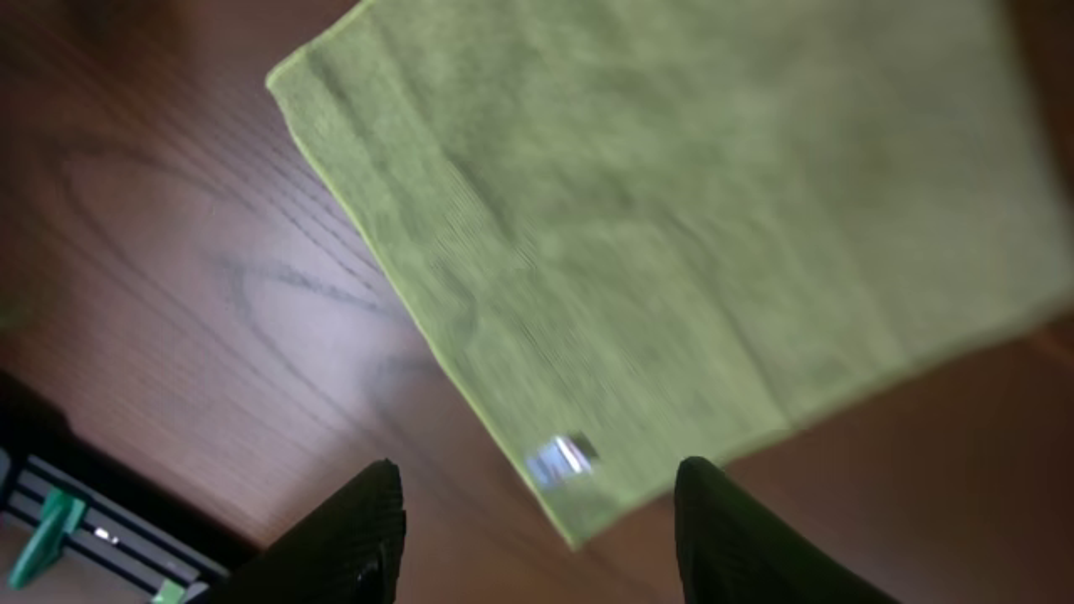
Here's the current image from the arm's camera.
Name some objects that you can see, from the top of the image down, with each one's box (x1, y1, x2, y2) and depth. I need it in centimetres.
1. green cloth: [268, 0, 1074, 545], 27.6 cm
2. green plastic clip: [8, 488, 87, 589], 33.0 cm

